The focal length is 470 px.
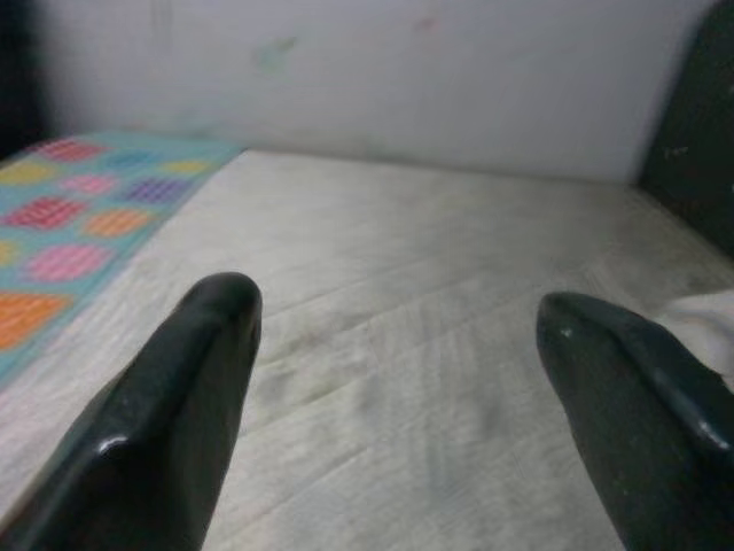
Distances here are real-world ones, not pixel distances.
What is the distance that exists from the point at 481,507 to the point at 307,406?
0.762ft

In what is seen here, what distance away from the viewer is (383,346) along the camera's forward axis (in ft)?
2.294

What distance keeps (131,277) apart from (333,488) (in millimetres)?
532

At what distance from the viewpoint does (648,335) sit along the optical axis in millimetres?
75

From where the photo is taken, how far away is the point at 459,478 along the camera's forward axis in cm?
51.6

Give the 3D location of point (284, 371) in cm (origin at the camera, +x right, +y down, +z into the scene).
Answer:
(-11.9, 13.4, 63.5)

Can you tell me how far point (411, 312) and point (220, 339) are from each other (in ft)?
2.326

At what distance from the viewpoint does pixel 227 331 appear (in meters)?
0.080

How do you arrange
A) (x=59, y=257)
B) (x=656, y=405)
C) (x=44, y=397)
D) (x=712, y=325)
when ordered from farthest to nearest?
(x=59, y=257) → (x=712, y=325) → (x=44, y=397) → (x=656, y=405)

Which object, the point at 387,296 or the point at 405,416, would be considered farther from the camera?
the point at 387,296

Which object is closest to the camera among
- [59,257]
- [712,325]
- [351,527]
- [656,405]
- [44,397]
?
[656,405]

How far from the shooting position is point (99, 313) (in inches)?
28.01

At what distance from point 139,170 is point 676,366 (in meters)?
1.327

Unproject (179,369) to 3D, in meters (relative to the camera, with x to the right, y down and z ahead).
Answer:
(-0.027, 0.014, 0.066)

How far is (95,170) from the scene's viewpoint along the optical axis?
116.2 cm

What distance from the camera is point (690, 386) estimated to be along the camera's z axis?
0.065 metres

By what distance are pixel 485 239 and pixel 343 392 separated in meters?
0.564

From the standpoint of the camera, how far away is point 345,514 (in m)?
0.468

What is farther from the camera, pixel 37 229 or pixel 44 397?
pixel 37 229

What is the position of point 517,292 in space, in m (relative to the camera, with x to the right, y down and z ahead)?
(0.268, 0.035, 0.859)

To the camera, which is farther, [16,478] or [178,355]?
[16,478]

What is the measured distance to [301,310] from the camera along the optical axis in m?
0.755
